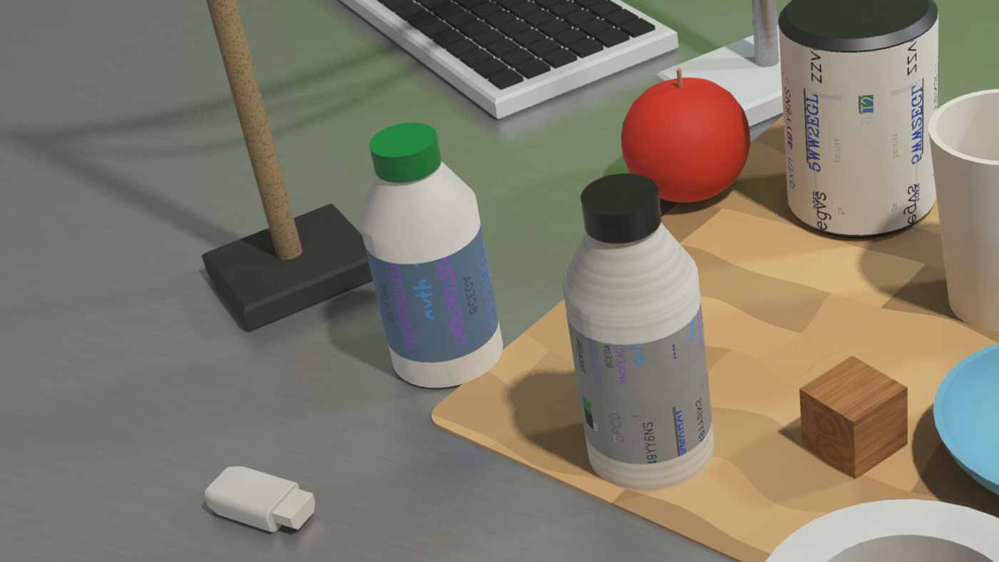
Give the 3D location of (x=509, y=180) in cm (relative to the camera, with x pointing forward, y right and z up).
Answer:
(87.5, 0.5, 5.6)

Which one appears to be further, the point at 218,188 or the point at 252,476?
the point at 218,188

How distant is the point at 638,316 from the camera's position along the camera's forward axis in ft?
1.962

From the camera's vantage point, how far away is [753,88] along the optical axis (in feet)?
2.919

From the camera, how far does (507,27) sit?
1.000 m

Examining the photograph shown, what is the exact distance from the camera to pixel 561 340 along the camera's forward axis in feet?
2.438

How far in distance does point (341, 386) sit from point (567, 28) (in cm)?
34.3

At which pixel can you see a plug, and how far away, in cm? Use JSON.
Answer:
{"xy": [259, 499], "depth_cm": 66.3}

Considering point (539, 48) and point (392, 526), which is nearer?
point (392, 526)

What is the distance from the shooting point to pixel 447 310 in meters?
0.703

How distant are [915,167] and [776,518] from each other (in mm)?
218

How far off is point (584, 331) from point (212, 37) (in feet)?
1.878

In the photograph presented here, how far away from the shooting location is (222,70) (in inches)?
41.35

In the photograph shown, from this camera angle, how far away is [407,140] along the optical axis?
2.236 ft

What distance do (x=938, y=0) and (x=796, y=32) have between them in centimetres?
28.9

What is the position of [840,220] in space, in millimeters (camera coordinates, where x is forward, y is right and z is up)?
(768, 168, 30)

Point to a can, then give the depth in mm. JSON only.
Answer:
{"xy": [859, 113], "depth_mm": 731}

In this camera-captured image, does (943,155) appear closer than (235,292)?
Yes

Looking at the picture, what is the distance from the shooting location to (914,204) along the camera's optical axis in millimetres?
766
